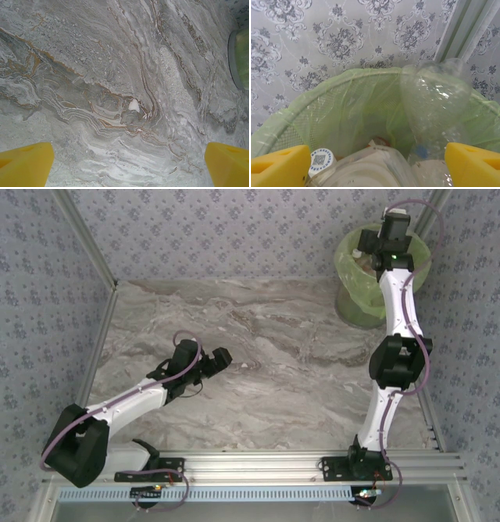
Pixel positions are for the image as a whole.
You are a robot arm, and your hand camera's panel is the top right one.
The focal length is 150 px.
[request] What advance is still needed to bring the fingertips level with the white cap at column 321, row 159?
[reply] 49 mm
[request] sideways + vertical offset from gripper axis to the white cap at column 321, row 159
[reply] 60 mm to the left; 63 mm down
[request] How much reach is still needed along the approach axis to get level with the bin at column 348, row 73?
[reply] 114 mm
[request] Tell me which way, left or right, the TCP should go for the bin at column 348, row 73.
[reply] left
